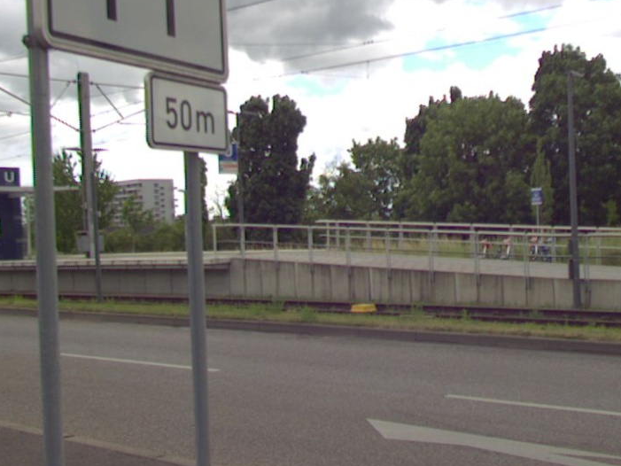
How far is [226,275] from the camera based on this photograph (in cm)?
2440

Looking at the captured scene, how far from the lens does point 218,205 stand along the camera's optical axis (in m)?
64.7

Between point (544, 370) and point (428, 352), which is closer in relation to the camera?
point (544, 370)

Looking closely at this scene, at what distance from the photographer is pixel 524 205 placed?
4239 centimetres

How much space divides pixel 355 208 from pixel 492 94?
10756mm

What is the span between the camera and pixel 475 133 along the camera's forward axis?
43565 mm

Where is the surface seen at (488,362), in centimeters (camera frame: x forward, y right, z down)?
(1022, 208, 147)

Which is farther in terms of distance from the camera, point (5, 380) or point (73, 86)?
point (73, 86)

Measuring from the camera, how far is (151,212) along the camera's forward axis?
51.7 m

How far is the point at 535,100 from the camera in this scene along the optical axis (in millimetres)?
44038

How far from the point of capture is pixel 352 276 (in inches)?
849

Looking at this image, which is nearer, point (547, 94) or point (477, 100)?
point (547, 94)

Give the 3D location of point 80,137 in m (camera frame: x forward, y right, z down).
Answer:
(31.64, -8.08, -3.26)

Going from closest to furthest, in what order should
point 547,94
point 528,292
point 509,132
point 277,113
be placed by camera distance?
point 528,292
point 547,94
point 509,132
point 277,113

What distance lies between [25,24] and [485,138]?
41.3 meters

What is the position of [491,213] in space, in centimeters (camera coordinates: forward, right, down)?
(4330, 898, -92)

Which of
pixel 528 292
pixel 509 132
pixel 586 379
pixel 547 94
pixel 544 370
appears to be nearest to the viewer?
pixel 586 379

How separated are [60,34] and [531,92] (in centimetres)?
4589

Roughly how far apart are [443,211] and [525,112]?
29.5 feet

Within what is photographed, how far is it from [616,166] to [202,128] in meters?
40.9

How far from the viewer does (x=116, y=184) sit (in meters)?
54.4

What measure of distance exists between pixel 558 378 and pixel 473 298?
10.6m

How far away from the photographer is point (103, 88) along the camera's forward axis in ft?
105
